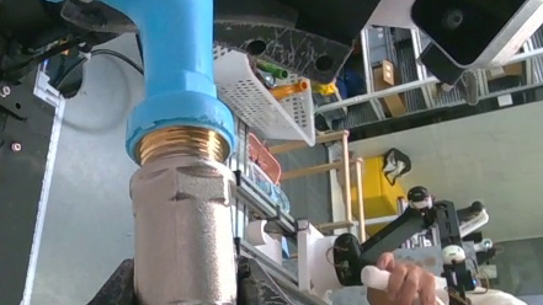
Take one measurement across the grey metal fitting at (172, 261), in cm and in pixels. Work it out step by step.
True size ≈ 2.3 cm
Opposite edges: (136, 261), (235, 261)
Apparent size = 235 - 136 = 99 px
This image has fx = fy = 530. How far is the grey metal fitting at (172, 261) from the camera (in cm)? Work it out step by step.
Depth = focal length * true size / apparent size = 530 * 2.3 / 99 = 12.3 cm
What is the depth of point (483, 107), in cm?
399.5
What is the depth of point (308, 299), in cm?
108.8
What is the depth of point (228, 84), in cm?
86.6
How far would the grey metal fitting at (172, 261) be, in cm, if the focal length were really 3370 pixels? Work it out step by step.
Depth = focal length * true size / apparent size = 3370 * 2.3 / 99 = 78.3 cm
